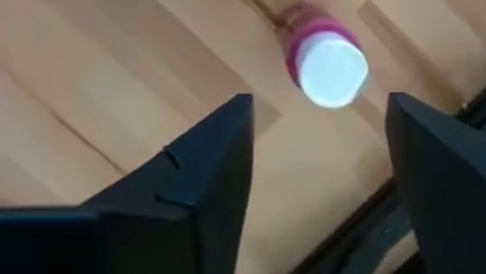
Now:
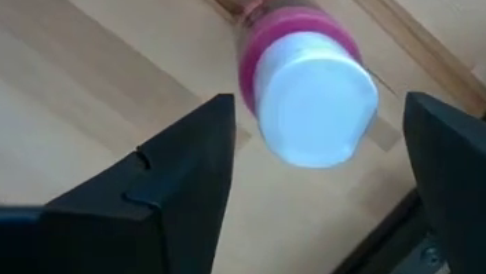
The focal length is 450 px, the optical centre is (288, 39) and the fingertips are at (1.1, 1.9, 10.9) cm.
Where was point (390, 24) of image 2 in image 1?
[388, 40]
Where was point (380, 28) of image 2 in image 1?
[381, 42]
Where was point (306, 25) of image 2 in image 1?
[327, 28]
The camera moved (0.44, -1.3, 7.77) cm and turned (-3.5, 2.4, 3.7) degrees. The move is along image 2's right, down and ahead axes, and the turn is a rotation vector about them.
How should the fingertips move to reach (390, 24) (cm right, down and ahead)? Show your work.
Match in image 1: (388, 40)
Lens distortion: small
Corrected for the turn = (388, 40) rotated by (3.5, -2.4, -3.7) degrees = (368, 7)
Parallax in x = 368 - 390 = -22 px
Pixels from centre = 368 - 288 = 80 px
Depth = (focal length × move right - pixels from centre × move ahead) / parallax = (450 × 0.44 - 80 × 7.77) / (-22) = (198 - 621.6) / (-22) = -423.6 / (-22) = 19.3 cm
Right of the camera = (x - centre x) × depth / focal length = (390 - 288) × 19.3 / 450 = 4.4 cm
Down from the camera = (y - centre y) × depth / focal length = (24 - 39) × 19.3 / 450 = -0.6 cm
Offset = (right, down, depth) - fingertips = (4.4, -0.6, 19.3) - (1.1, 1.9, 10.9) = (3.3, -2.5, 8.4) cm
Between the fingers? no
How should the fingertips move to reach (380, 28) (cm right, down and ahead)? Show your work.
Match in image 1: (381, 42)
Lens distortion: small
Corrected for the turn = (381, 42) rotated by (3.5, -2.4, -3.7) degrees = (361, 9)
Parallax in x = 361 - 380 = -19 px
Pixels from centre = 361 - 288 = 73 px
Depth = (focal length × move right - pixels from centre × move ahead) / parallax = (450 × 0.44 - 73 × 7.77) / (-19) = (198 - 567.21) / (-19) = -369.21 / (-19) = 19.4 cm
Right of the camera = (x - centre x) × depth / focal length = (380 - 288) × 19.4 / 450 = 4.0 cm
Down from the camera = (y - centre y) × depth / focal length = (28 - 39) × 19.4 / 450 = -0.5 cm
Offset = (right, down, depth) - fingertips = (4.0, -0.5, 19.4) - (1.1, 1.9, 10.9) = (2.9, -2.4, 8.5) cm
Between the fingers? no
